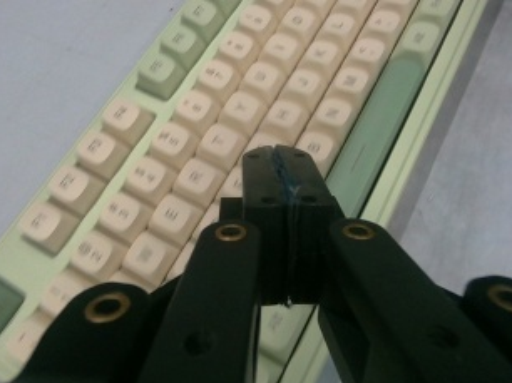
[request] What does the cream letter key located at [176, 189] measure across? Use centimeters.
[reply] Around 1.6 cm across.
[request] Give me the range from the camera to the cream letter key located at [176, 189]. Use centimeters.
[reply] 15.1 cm.
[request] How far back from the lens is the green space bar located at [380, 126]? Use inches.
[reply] It's roughly 6.0 in from the lens.
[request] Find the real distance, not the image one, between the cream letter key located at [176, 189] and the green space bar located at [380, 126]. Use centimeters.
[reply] It comes to 8.9 cm.
